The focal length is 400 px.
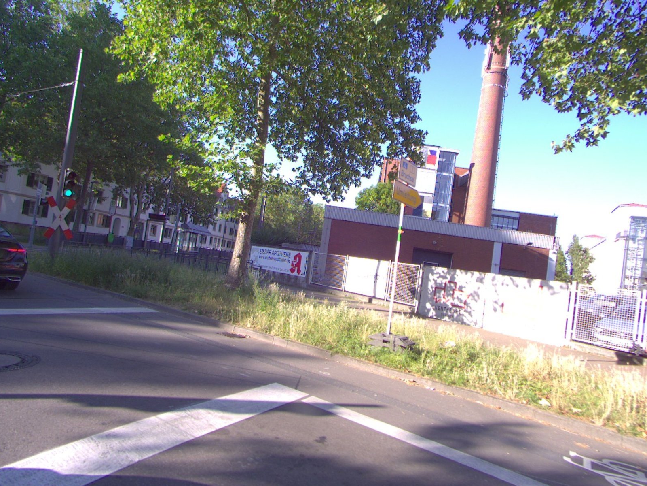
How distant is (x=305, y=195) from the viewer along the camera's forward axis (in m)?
16.7

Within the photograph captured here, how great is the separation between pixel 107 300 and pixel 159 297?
3.61ft

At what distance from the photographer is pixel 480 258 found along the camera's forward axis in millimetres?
25355

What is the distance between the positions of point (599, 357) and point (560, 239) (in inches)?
685

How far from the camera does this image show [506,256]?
25199 millimetres

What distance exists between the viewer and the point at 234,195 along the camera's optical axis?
1202 cm

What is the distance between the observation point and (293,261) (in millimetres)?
21094

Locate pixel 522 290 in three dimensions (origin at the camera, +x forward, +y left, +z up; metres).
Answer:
(11.98, -6.11, -1.39)

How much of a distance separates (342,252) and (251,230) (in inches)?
556

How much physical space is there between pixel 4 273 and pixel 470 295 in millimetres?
12347

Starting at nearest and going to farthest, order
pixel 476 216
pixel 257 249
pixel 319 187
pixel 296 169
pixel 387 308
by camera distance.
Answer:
pixel 387 308 < pixel 319 187 < pixel 296 169 < pixel 257 249 < pixel 476 216

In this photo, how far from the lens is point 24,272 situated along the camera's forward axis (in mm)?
7879

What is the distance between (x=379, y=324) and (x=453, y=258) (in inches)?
697

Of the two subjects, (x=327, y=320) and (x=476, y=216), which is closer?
(x=327, y=320)

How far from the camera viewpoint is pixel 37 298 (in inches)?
323

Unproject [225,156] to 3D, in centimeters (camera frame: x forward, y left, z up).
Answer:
(1128, 270, 232)

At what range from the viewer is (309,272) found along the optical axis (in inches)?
794

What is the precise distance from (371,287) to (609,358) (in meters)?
8.79

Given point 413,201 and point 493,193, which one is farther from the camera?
point 493,193

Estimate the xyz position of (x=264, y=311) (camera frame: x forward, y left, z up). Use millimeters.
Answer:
(8854, 1302, -1462)

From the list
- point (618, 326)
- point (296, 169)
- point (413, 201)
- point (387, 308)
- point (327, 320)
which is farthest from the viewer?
point (296, 169)

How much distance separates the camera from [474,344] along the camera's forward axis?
818 cm
